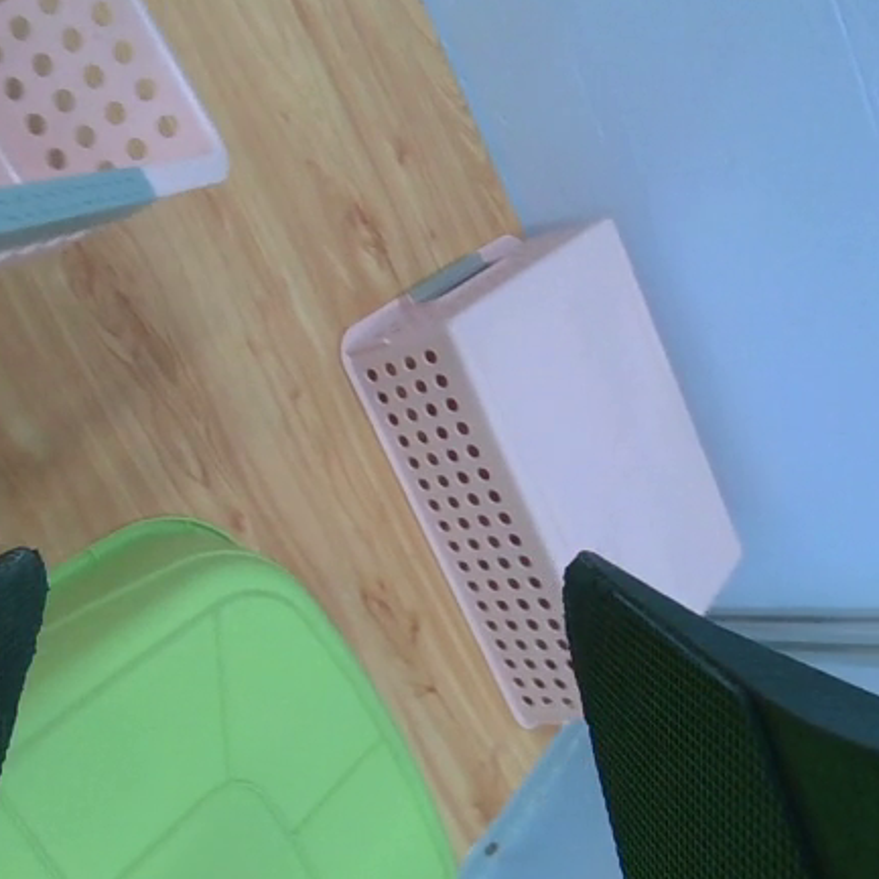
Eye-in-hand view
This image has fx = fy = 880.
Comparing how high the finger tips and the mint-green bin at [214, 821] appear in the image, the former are higher.
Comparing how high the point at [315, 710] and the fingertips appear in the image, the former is lower.
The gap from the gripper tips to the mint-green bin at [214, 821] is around 23.7 centimeters.
